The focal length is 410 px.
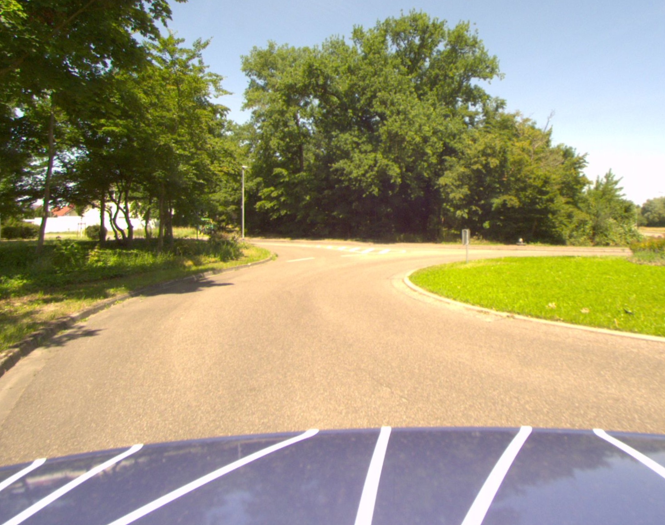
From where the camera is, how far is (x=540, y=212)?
999 inches

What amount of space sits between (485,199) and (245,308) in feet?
80.4

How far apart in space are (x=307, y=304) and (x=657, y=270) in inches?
315

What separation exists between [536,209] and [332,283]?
19.4m

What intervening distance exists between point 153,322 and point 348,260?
10.6 m

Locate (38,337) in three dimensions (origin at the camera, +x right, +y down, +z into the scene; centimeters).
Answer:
(-418, 104, 678)

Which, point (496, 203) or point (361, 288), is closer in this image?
point (361, 288)

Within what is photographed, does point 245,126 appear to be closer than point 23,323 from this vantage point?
No

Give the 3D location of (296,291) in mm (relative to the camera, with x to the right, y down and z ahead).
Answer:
(-777, 662, 10276)

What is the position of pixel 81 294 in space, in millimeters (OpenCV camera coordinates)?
(-5587, 649, 10420)

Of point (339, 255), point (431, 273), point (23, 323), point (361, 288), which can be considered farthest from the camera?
point (339, 255)

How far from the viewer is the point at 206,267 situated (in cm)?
1509

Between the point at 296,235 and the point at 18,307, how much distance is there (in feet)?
97.9

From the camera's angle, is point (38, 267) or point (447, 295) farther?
point (38, 267)

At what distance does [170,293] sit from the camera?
1093 centimetres

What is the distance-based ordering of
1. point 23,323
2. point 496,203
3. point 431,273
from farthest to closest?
point 496,203
point 431,273
point 23,323

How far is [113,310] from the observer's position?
29.3ft

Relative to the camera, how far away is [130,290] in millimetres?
10428

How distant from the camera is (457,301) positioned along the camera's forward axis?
7520 millimetres

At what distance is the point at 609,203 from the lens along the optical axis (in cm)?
2950

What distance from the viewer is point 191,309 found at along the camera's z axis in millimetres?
8730

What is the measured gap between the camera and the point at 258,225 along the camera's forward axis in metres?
42.5

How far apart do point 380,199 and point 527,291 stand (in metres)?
26.3
